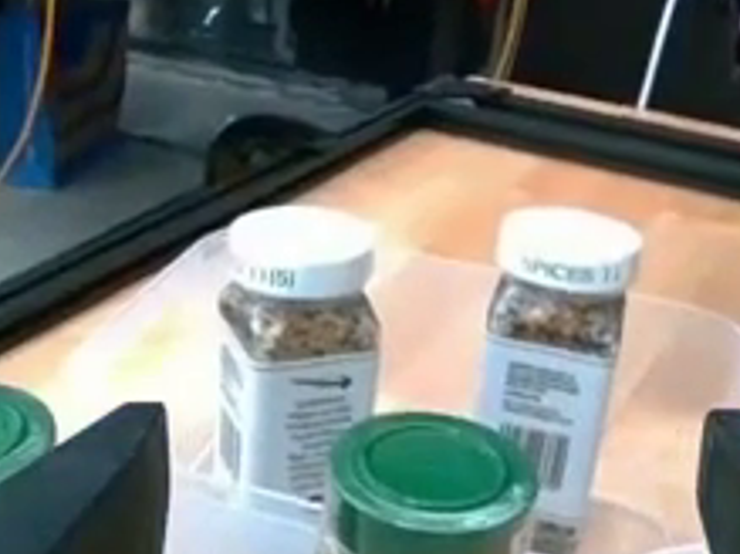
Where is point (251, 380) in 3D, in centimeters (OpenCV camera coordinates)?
(-3.6, 3.1, 32.4)

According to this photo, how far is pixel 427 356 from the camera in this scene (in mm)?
507

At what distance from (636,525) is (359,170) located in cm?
39.1

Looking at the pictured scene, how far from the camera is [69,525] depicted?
0.251ft

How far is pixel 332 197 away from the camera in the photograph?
69.3 cm

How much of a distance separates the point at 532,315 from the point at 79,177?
9.869 ft

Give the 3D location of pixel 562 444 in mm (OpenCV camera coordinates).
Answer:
(57, 50, 331)

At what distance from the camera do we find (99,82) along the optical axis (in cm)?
314.4

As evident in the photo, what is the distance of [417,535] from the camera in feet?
0.71

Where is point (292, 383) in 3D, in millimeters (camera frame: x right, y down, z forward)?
(-24, 31, 324)

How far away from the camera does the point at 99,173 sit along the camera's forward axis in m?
3.24

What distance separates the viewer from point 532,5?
8.634ft

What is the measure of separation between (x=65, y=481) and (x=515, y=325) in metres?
0.25

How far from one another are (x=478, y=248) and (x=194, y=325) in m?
0.20

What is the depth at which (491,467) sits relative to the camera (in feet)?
0.77

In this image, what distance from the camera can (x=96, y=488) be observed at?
0.08 m
